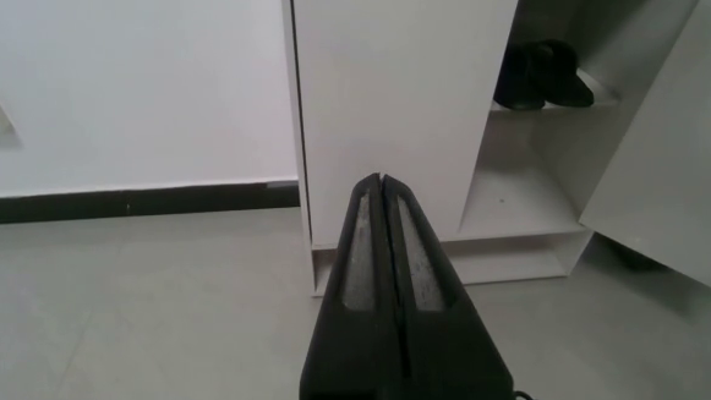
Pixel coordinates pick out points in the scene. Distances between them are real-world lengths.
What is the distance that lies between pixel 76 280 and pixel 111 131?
274mm

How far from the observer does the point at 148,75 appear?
647mm

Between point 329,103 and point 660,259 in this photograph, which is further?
point 660,259

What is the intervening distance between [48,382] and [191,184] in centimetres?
39.0

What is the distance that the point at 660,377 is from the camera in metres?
0.609

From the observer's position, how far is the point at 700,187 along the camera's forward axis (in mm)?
507

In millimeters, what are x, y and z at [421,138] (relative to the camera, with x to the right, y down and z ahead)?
(81, -75, 497)

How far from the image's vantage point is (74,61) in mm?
620

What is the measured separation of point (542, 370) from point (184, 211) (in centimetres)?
71.1

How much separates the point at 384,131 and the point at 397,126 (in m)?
0.015

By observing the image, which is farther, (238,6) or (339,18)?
(238,6)

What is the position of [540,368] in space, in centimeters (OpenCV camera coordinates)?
(28.3, 25.9, 61.2)

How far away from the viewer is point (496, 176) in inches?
28.91

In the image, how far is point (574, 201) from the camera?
0.668 meters

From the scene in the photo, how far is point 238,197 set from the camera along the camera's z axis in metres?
0.814

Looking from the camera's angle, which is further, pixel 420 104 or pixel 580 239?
pixel 580 239

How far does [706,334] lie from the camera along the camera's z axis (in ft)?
2.183

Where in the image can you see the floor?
[141, 299]
